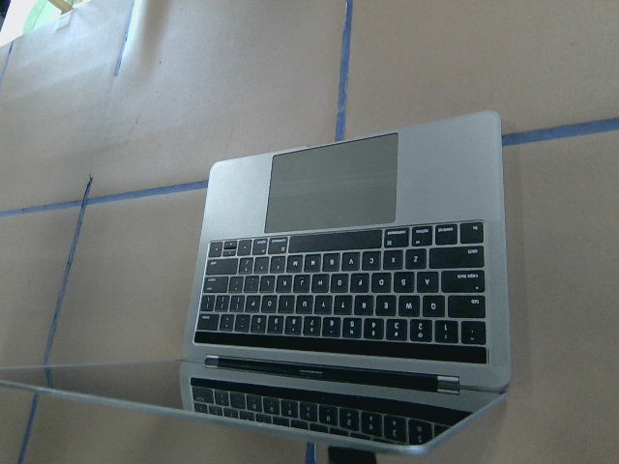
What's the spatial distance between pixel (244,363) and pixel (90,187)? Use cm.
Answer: approximately 38.1cm
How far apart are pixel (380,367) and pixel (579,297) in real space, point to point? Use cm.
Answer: approximately 15.0cm
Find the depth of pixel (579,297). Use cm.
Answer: approximately 30.4cm
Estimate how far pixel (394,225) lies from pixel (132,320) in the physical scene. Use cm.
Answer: approximately 32.5cm
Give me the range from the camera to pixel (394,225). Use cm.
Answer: approximately 37.9cm
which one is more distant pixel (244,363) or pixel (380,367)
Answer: pixel (244,363)
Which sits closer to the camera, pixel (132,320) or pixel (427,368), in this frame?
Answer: pixel (427,368)
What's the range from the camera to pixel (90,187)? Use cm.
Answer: approximately 63.3cm
